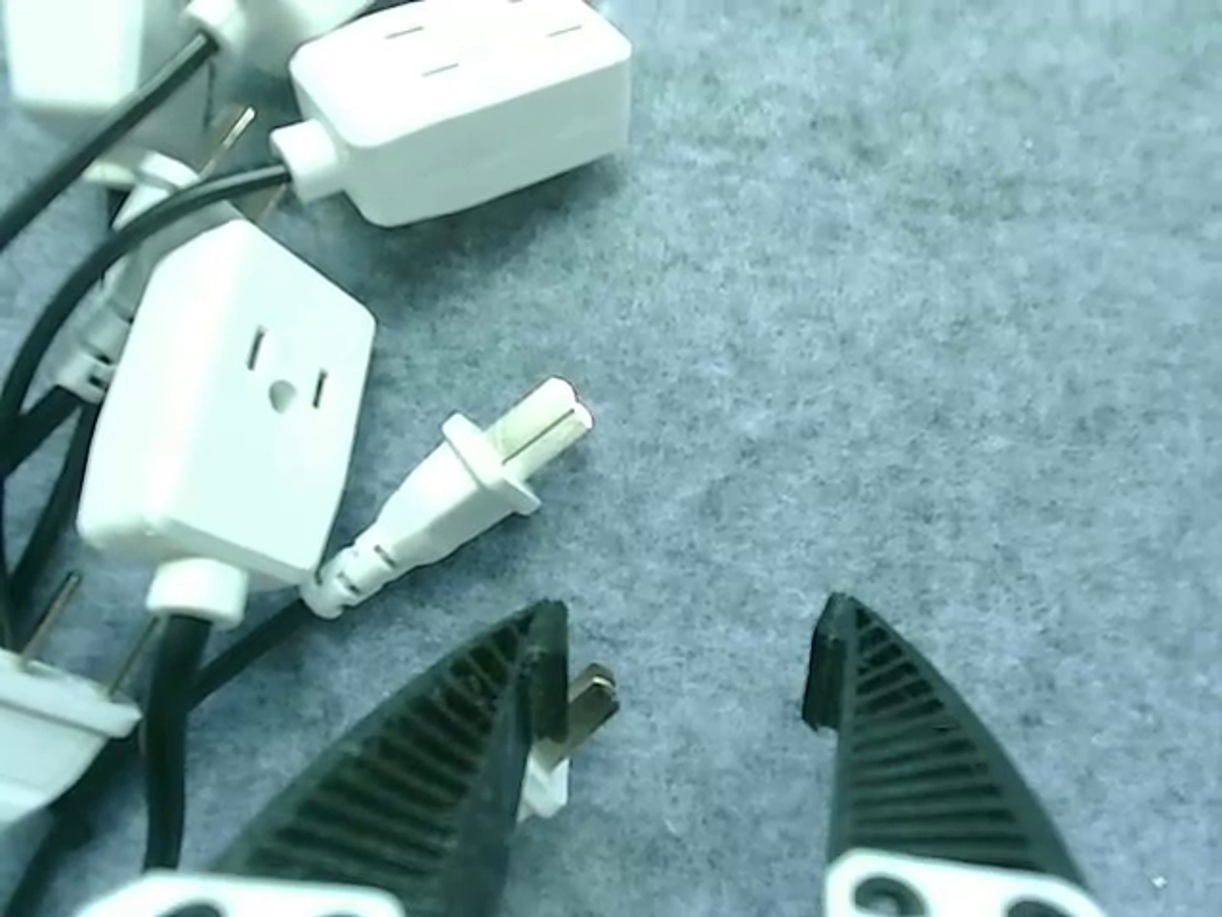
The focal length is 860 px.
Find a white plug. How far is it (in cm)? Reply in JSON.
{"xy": [443, 106], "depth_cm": 12.8}
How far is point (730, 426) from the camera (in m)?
0.15
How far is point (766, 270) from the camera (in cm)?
15.8
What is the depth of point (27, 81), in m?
0.13
